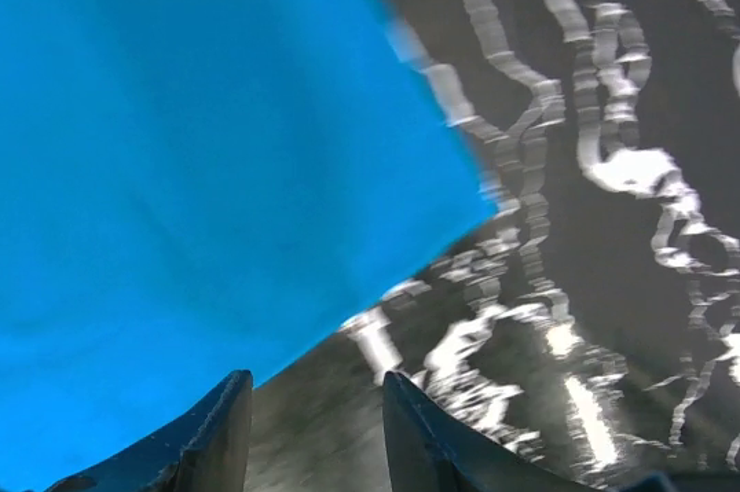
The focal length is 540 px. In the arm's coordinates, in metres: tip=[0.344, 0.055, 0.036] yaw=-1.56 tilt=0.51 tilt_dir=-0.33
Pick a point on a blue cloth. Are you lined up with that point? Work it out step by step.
Blue cloth: at (146, 183)
Going straight down, the gripper lands at: (300, 343)
Offset right in the image ≈ -0.040 m
Offset up in the image ≈ 0.053 m
Image right, in the arm's axes = (cos(yaw), sin(yaw)) = (cos(-1.56), sin(-1.56)) = (0.011, -1.000)
Image up, in the arm's axes = (-sin(yaw), cos(yaw)) = (1.000, 0.011)
Move = offset right × image right + offset up × image up = -0.040 × (0.011, -1.000) + 0.053 × (1.000, 0.011) = (0.053, 0.041) m
New position = tip + move = (0.344, 0.055) + (0.053, 0.041) = (0.397, 0.096) m
Length of the move = √(0.053² + 0.041²) = 0.067 m
Lined up (within 0.02 m)? 0.067 ≥ 0.02, so no
